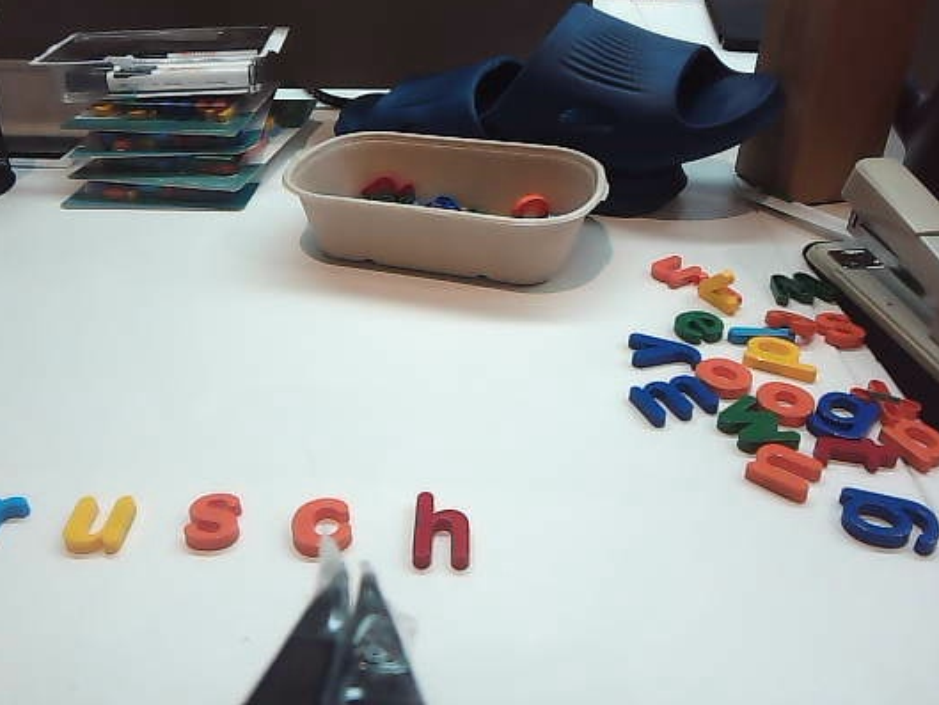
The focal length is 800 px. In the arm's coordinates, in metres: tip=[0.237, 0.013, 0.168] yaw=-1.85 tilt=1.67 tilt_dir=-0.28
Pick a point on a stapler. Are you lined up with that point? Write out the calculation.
Stapler: at (922, 270)
Spot straight below the gripper: below the image
Error right in the image ≈ 0.236 m
Error up in the image ≈ 0.286 m
Image right, in the arm's axes = (cos(yaw), sin(yaw)) = (cos(-1.85), sin(-1.85)) = (-0.276, -0.961)
Image up, in the arm's axes = (-sin(yaw), cos(yaw)) = (0.961, -0.276)
Move = error right × image right + error up × image up = 0.236 × (-0.276, -0.961) + 0.286 × (0.961, -0.276) = (0.210, -0.306) m
Goal = tip + move = (0.237, 0.013) + (0.210, -0.306) = (0.447, -0.293) m
Distance to move = √(0.210² + (-0.306)²) = 0.371 m
Lined up (within 0.02 m)? 0.371 ≥ 0.02, so no
